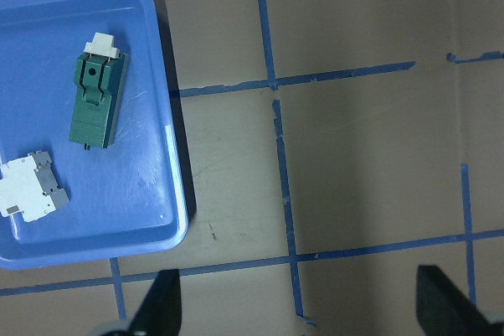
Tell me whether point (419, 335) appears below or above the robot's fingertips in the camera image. Below.
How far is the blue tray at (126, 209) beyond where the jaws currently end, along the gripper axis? Roughly 0.347m.
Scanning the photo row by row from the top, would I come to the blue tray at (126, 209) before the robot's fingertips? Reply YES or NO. YES.
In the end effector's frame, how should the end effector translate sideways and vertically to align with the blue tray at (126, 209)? 0.197m left and 0.077m down.
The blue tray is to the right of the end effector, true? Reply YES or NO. NO
